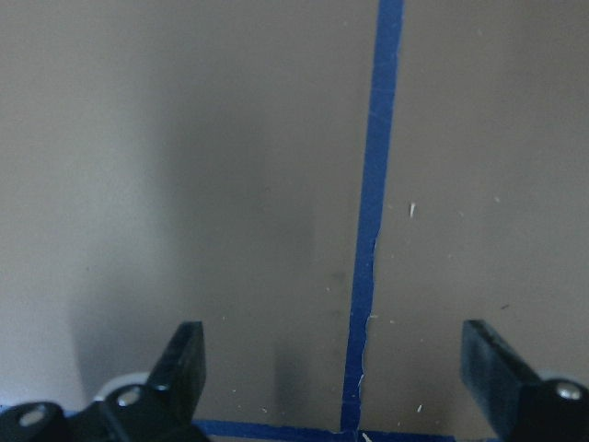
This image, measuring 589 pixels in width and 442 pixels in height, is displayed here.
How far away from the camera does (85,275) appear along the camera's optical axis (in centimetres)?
20.5

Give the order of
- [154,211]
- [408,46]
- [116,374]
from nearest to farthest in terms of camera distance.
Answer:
[408,46] < [154,211] < [116,374]

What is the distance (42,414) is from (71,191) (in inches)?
4.95

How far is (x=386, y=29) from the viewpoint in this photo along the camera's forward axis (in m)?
0.169

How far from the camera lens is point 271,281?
0.661 ft

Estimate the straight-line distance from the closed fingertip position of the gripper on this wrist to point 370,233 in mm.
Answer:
50

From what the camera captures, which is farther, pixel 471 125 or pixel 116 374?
pixel 116 374

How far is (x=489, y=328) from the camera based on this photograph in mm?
133

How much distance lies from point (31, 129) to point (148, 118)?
53mm

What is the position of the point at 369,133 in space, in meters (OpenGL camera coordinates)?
(0.028, 0.036, -0.180)

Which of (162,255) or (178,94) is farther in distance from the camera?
(162,255)

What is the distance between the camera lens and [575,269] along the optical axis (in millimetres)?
193

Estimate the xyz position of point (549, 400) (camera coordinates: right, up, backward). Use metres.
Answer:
(0.054, -0.039, -0.093)

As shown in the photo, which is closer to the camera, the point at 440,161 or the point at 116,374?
the point at 440,161

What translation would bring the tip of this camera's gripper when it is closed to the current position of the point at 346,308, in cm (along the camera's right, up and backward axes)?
(1.0, -0.3, -4.4)

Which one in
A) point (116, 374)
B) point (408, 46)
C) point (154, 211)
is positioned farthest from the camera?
point (116, 374)

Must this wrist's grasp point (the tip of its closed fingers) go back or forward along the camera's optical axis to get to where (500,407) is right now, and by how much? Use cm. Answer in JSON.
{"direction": "back", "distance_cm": 4.5}

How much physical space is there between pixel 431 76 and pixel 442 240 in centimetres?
7.0

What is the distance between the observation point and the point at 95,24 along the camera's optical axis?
174 mm

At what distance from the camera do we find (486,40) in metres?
0.168

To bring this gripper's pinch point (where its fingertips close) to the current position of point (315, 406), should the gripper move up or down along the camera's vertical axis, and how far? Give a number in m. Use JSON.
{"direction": "down", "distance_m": 0.057}

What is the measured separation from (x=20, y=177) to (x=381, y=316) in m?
0.177

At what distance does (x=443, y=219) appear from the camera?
7.45 inches

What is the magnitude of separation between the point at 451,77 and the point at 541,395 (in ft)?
0.405

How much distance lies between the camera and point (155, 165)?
18.9cm

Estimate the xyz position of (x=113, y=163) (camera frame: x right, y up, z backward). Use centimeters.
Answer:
(-8.3, 2.5, -18.9)

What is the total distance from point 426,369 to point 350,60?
5.85 inches
